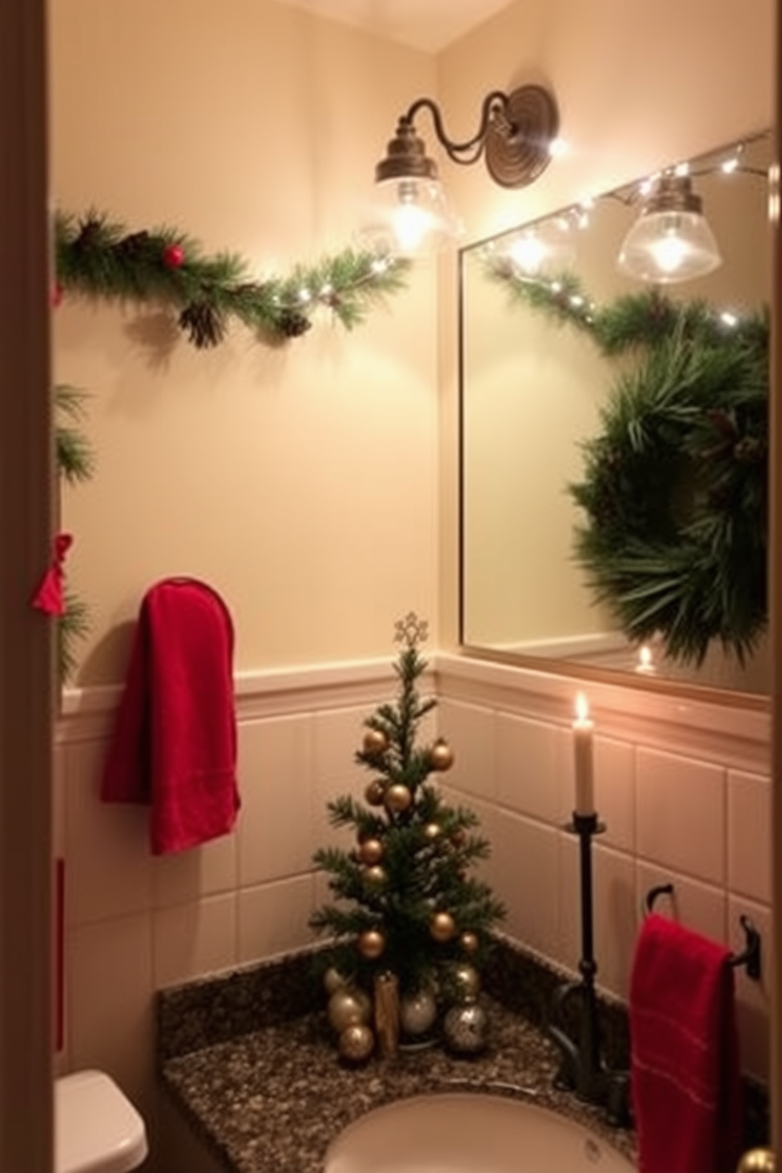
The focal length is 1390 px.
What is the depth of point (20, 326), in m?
1.051
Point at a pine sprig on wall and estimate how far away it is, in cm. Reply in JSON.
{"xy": [217, 281], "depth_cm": 209.3}
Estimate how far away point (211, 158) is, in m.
2.114
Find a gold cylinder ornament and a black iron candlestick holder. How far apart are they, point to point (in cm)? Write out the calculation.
Gold cylinder ornament: at (387, 1014), depth ≈ 204.7 cm
Black iron candlestick holder: at (584, 1004), depth ≈ 193.8 cm
Offset across the image ≈ 27.8 cm
Depth offset = 204.7 − 193.8 = 10.9 cm
Straight-line distance = √(offset across the image² + depth offset²) = √(27.8² + 10.9²) = 29.9 cm
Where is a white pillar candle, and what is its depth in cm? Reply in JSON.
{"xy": [582, 757], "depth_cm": 192.9}
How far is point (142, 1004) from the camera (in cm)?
207.0
